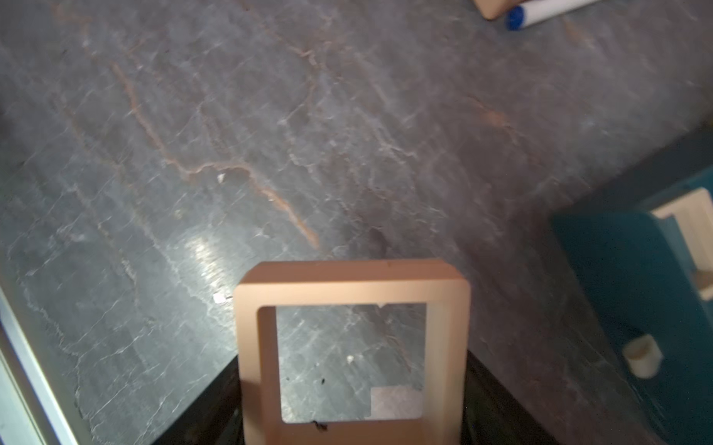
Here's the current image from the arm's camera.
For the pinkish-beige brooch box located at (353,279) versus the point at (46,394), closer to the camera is the pinkish-beige brooch box located at (353,279).
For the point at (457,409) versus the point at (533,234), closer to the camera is the point at (457,409).
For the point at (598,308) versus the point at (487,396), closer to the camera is the point at (487,396).
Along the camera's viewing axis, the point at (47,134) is 0.18 meters out.
